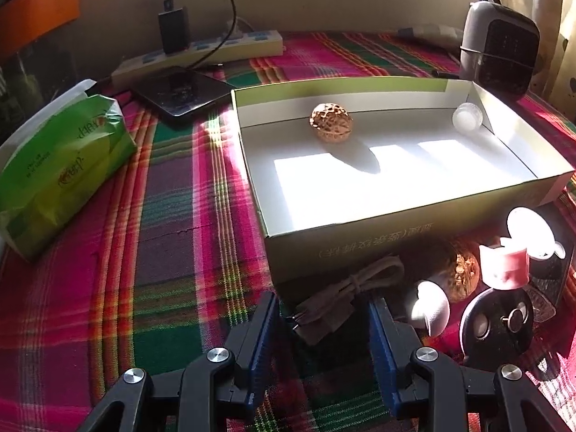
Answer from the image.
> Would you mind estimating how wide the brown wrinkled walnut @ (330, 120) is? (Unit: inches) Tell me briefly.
Width-wise, the brown wrinkled walnut @ (330, 120) comes in at 1.3 inches.
